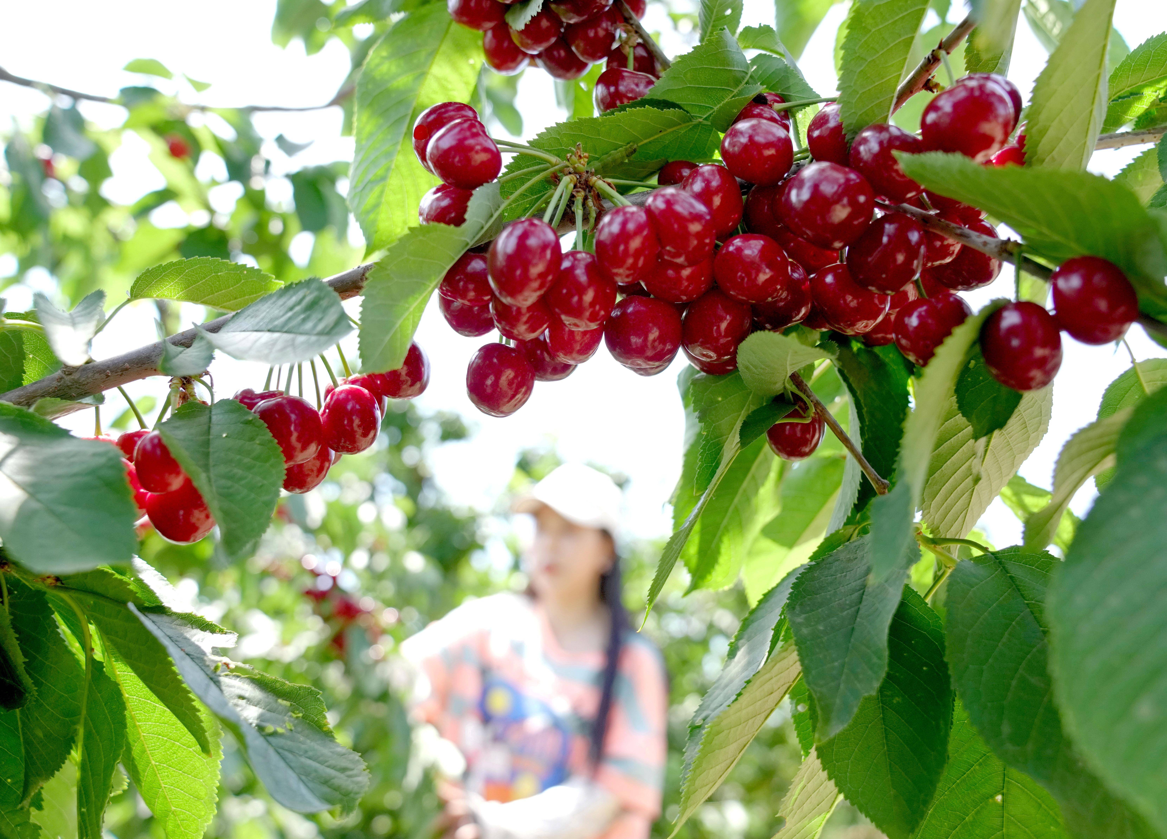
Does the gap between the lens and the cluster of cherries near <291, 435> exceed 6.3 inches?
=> yes
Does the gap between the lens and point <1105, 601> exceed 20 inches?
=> no
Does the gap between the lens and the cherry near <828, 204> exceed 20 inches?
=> no
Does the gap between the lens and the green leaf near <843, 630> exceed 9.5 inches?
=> yes
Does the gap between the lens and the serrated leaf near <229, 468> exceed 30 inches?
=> no
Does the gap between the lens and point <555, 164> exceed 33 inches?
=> no
